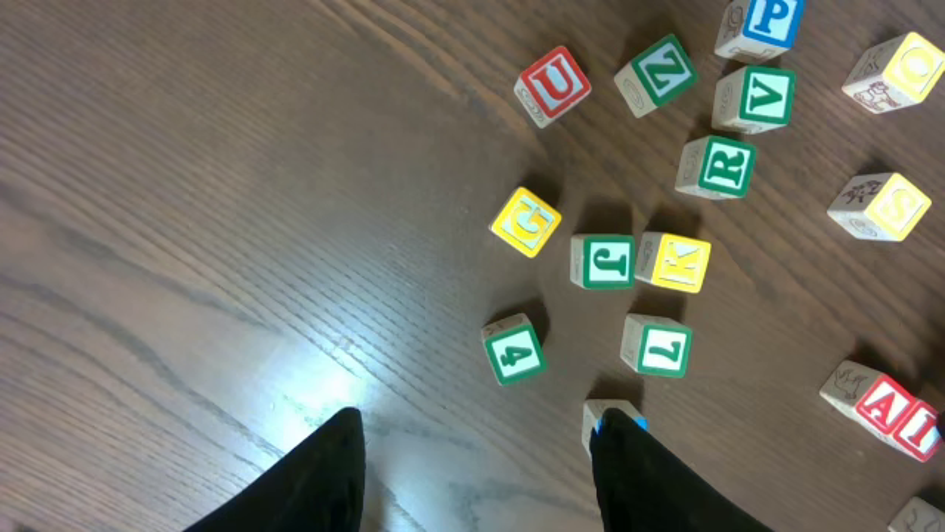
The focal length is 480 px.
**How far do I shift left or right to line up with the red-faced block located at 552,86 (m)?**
Seen from the wrist camera, the red-faced block located at 552,86 is offset from the fingertips by 0.042 metres right.

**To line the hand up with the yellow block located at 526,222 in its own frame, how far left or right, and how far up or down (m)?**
To line the gripper up with the yellow block located at 526,222 in its own frame, it should move 0.028 metres right and 0.023 metres down.

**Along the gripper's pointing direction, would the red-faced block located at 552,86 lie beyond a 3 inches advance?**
Yes

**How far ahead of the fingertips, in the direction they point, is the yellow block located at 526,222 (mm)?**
The gripper's remaining advance to be level with the yellow block located at 526,222 is 181 millimetres.

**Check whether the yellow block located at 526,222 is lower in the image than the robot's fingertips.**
No.

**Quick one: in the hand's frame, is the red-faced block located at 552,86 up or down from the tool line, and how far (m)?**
In the gripper's frame, the vertical correction needed to align with the red-faced block located at 552,86 is 0.046 metres up.

